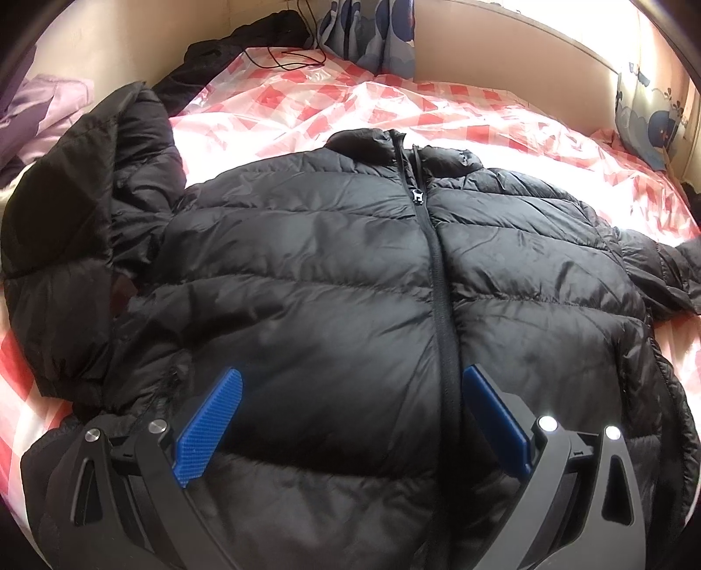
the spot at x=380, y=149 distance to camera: 31 cm
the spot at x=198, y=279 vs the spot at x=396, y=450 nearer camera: The spot at x=396, y=450
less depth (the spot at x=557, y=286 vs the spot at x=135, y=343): The spot at x=135, y=343
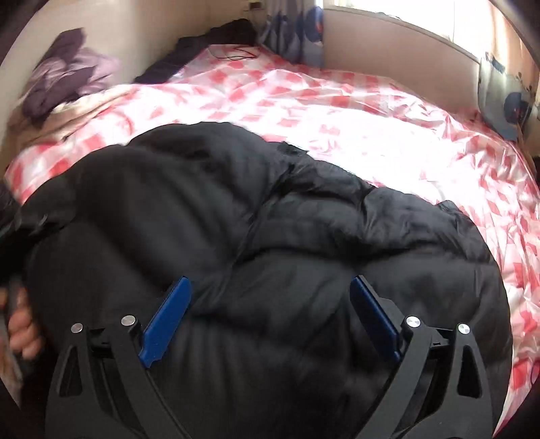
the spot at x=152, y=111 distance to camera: 48 cm
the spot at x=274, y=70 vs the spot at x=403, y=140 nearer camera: The spot at x=403, y=140
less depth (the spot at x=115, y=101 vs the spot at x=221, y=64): The spot at x=115, y=101
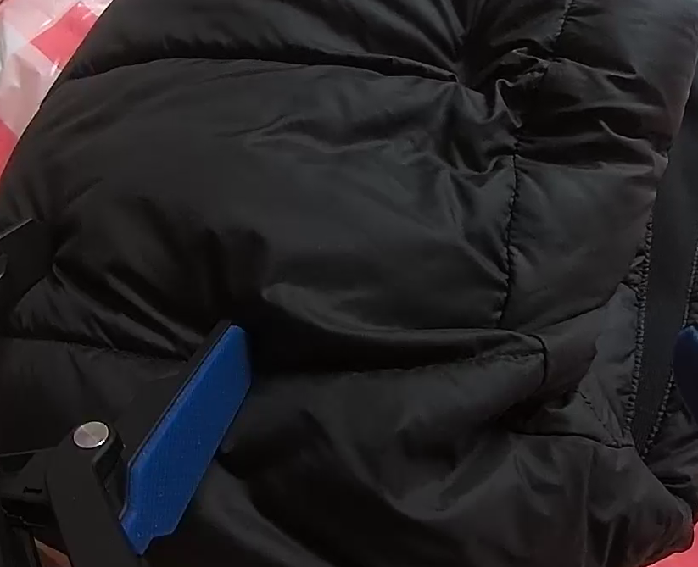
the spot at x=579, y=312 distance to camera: 13 cm
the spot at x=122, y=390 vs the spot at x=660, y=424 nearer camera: The spot at x=122, y=390
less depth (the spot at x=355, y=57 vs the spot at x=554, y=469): The spot at x=554, y=469
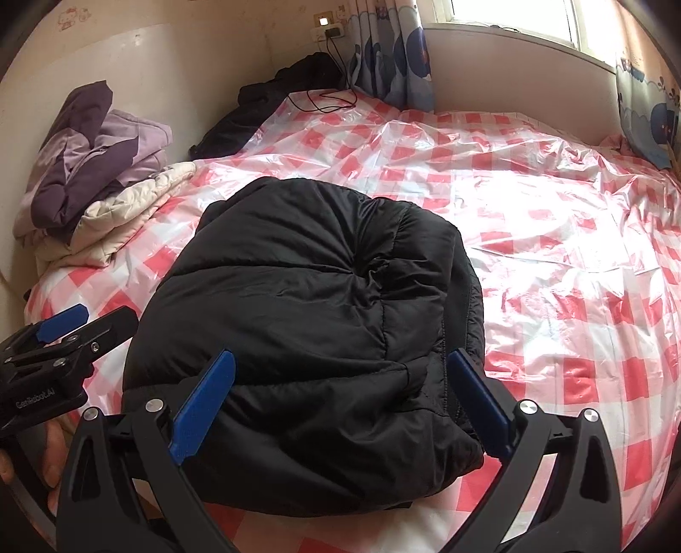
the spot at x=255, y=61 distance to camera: 72 cm
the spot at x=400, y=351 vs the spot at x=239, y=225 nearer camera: The spot at x=400, y=351
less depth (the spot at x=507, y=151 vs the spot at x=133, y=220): The spot at x=133, y=220
